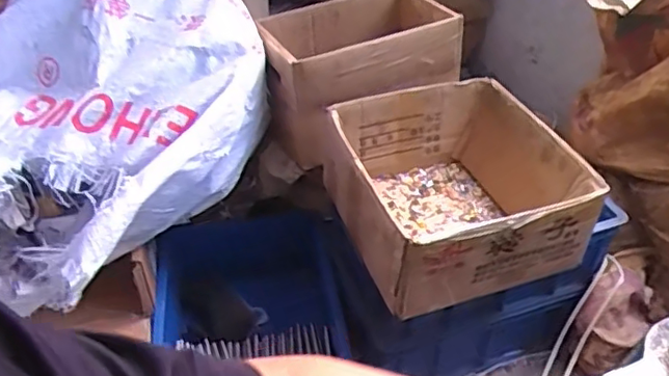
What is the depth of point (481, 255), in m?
0.83
